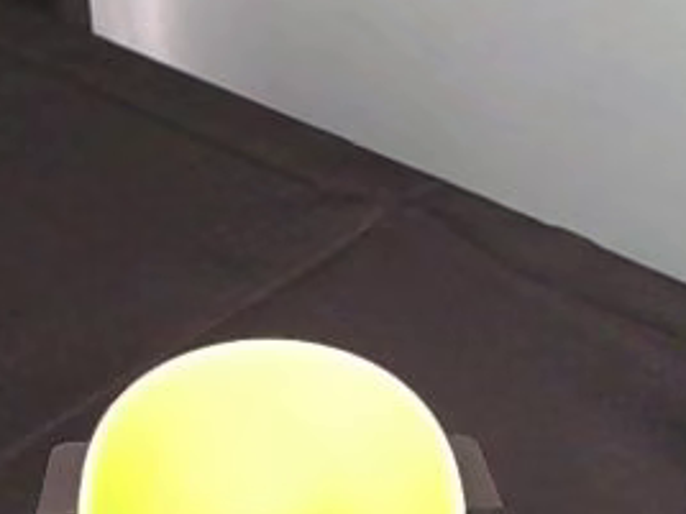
**Tell me: pixel (303, 336) or the yellow-green cup at (267, 502), which is nearer the camera?**
the yellow-green cup at (267, 502)

**Which sits closer to the camera, pixel (280, 476) or pixel (523, 205), in this frame?**
pixel (280, 476)

**Work out how far pixel (195, 241) is from the yellow-green cup at (267, 502).**
0.262 meters

**Distance to pixel (195, 241) exceeds distance to pixel (206, 384) by how much?**
0.262 meters

